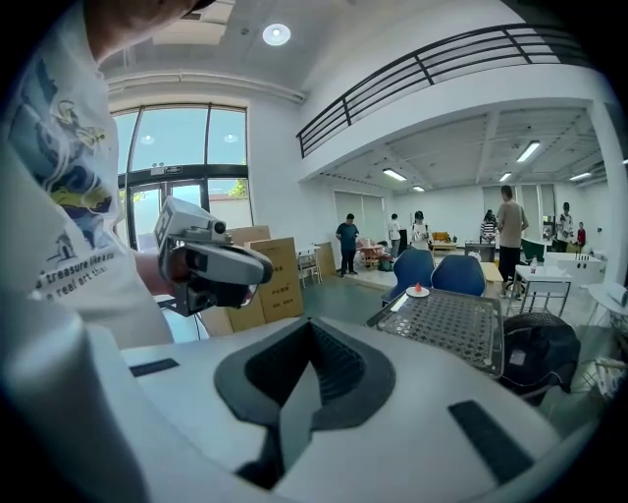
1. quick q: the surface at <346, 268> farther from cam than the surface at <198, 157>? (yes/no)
yes
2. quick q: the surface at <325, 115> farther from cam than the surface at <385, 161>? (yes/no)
no
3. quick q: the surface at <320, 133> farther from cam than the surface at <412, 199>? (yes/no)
no
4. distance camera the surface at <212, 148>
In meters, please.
2.5 meters
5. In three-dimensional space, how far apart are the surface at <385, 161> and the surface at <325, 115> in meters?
1.8 meters
